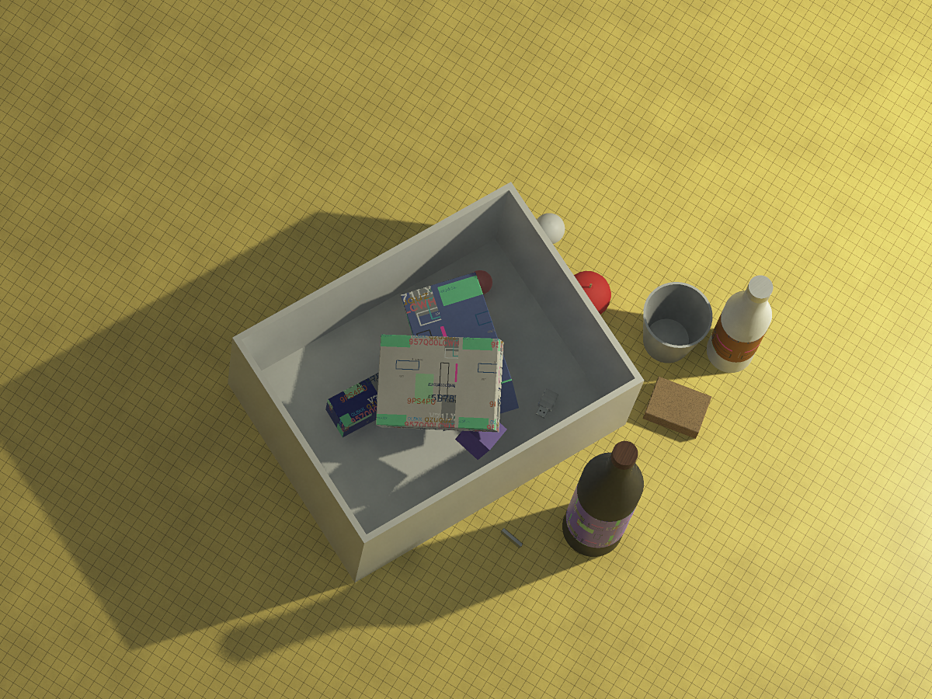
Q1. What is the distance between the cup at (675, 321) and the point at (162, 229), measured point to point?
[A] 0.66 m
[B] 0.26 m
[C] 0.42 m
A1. A

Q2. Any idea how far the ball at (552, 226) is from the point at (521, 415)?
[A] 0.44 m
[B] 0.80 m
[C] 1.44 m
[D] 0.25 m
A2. D

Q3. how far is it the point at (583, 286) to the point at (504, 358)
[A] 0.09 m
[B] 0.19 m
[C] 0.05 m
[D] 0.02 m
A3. B

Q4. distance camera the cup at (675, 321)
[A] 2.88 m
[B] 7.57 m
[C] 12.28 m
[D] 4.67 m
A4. D

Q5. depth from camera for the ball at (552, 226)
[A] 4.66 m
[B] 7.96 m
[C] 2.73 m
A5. A

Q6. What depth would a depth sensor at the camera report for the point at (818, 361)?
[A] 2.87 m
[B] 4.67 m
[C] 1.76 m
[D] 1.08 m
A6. B

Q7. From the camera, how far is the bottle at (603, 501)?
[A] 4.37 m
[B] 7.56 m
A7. A

